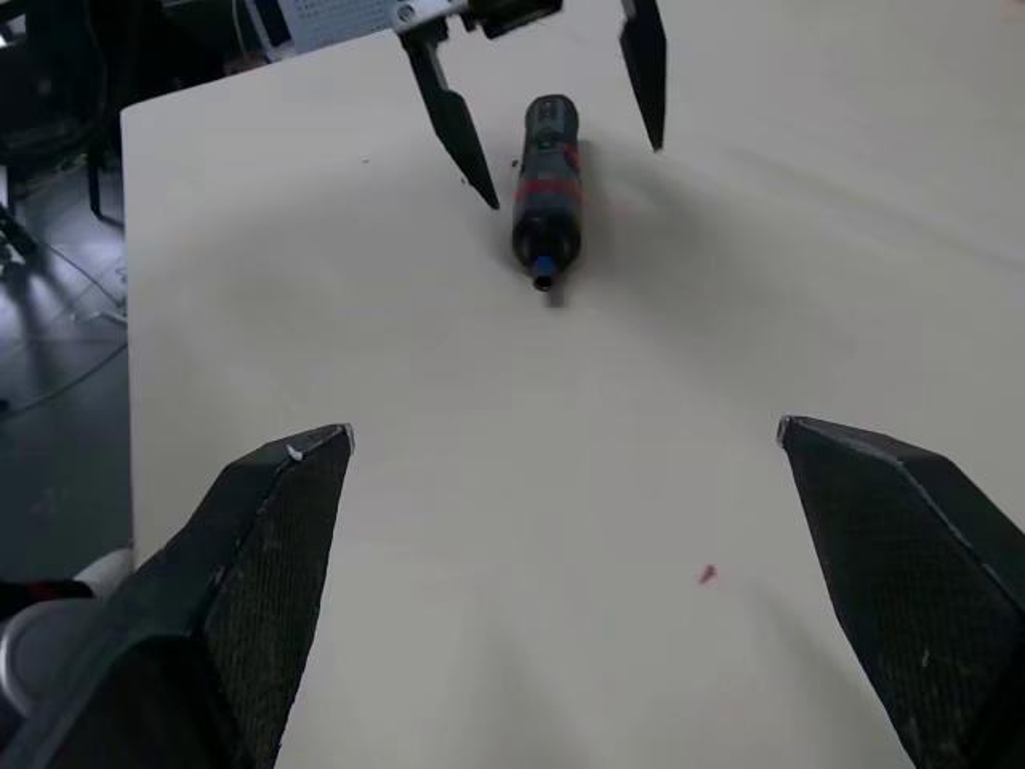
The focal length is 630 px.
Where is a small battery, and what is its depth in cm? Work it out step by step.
Location: (546, 231)
Edges: (518, 193), (580, 193)
Span in pixels = 580 − 518 = 62 px
Physical span ≈ 3.0 cm
Depth = focal length × physical span ÷ span in pixels = 630 × 3.0 ÷ 62 = 30.5 cm
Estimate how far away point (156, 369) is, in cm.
29.7
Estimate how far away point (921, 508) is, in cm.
6.8
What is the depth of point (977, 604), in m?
0.060
